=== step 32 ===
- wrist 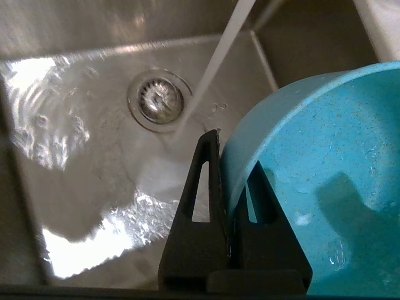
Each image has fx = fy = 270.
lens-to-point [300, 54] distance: 0.468 m.
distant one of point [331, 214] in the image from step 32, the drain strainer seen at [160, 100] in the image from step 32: The drain strainer seen at [160, 100] in the image from step 32.
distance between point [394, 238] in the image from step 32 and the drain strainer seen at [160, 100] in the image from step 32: 0.380 m.
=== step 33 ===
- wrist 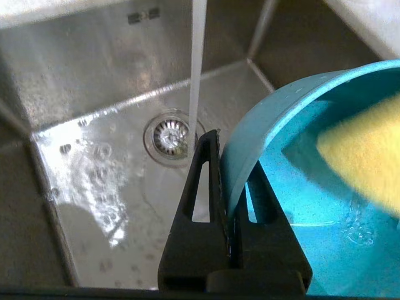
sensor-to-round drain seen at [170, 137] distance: 0.489 m.
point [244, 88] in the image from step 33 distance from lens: 0.553 m.
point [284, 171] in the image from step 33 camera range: 0.157 m.
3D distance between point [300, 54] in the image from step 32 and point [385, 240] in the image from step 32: 0.388 m.
